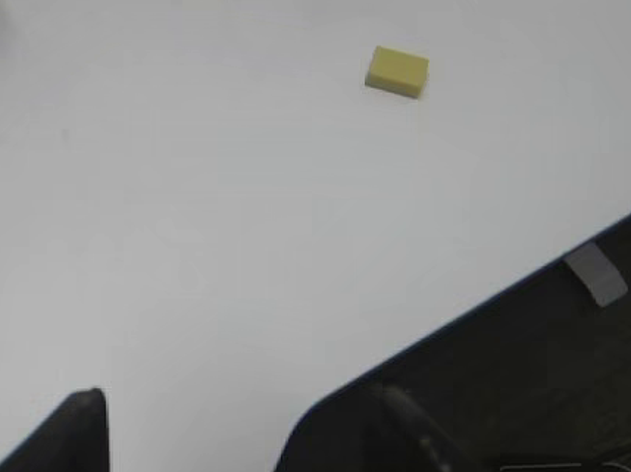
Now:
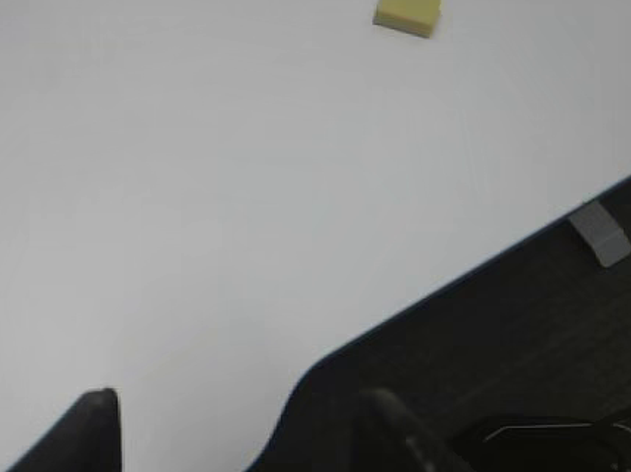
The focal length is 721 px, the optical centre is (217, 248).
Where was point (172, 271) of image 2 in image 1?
[177, 318]
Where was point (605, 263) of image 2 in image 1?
[601, 303]
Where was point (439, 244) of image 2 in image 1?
[428, 293]
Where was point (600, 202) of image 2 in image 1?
[596, 243]
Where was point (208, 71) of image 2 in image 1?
[211, 129]
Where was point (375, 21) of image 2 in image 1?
[367, 83]
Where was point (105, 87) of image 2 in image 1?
[115, 145]
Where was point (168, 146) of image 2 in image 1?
[174, 200]
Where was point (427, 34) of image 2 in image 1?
[415, 95]
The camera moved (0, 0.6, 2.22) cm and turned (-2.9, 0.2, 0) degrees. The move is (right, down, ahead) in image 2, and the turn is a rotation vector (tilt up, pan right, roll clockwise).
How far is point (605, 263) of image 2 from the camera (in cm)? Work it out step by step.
Same point in image 1: (601, 303)
Lens distortion: small
Without the rotation = (601, 303) rotated by (2.9, -0.2, 0) degrees = (597, 266)
Disparity in x = 597 − 605 = -8 px, too small to triangulate
Depth by eye ≈ 105.6 cm
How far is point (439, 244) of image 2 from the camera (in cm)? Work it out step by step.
Same point in image 1: (428, 293)
Lens distortion: small
Without the rotation = (428, 293) rotated by (2.9, -0.2, 0) degrees = (425, 256)
Disparity in x = 425 − 439 = -14 px
Pixels from centre = 425 − 217 = 208 px
Depth = (focal length × move right − pixels from centre × move ahead) / disparity = (721 × 0 − 208 × 2.22) / (-14) = (0 − 461.76) / (-14) = -461.76 / (-14) = 33.0 cm
